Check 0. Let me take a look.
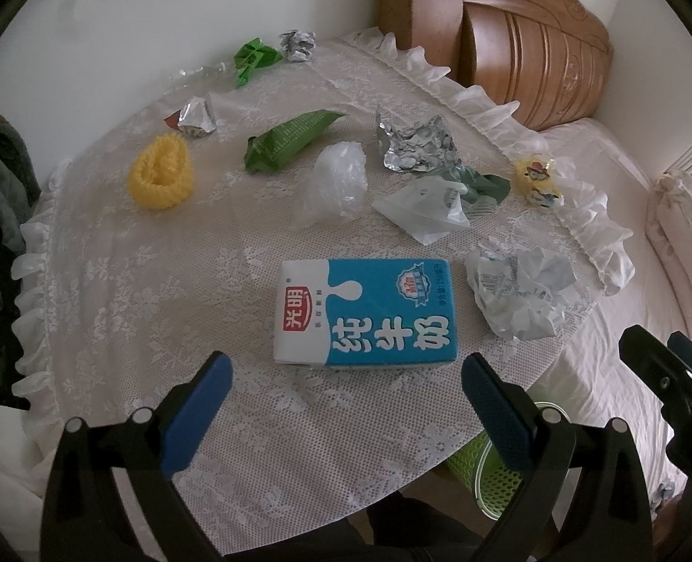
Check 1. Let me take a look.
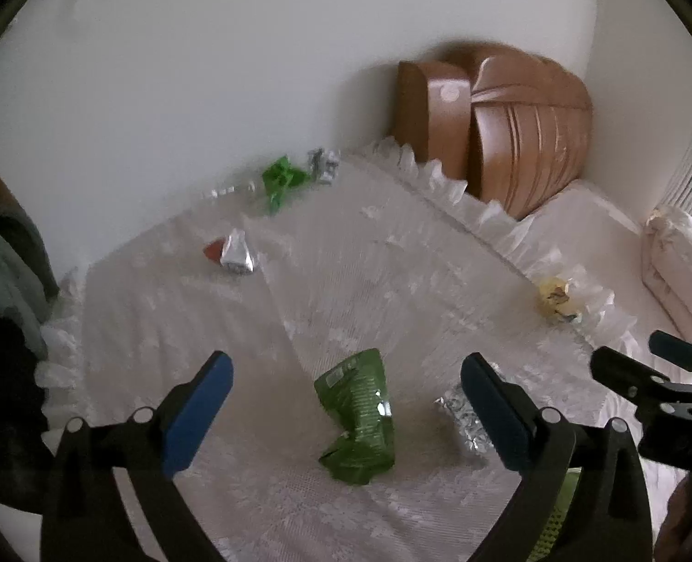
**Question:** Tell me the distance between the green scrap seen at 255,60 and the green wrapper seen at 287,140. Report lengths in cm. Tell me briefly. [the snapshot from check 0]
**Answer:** Straight line: 21.7cm.

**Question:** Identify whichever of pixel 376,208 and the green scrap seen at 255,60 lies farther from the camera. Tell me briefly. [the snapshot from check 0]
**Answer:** The green scrap seen at 255,60, by depth.

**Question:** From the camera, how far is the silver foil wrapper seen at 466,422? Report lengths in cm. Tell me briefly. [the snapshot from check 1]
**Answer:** Looks like 20.9cm.

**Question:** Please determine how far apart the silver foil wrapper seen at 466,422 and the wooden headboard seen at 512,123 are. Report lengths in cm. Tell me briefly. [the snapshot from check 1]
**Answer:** Best guess: 67.7cm.

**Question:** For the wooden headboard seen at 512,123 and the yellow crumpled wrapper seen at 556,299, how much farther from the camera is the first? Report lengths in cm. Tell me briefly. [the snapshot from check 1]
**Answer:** 27.0cm behind.

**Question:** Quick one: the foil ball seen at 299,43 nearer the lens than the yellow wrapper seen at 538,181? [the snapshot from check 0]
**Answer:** No

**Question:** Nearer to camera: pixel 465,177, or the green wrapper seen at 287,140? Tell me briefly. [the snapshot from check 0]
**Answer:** Pixel 465,177 is nearer.

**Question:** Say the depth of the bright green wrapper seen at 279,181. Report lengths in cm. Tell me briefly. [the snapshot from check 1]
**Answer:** The depth is 39.6cm.

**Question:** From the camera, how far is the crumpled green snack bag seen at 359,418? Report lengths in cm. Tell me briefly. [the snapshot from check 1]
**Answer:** It's 19.3cm away.

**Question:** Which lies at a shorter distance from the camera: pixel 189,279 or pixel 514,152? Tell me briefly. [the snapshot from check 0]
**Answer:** It looks like pixel 189,279 is nearer.

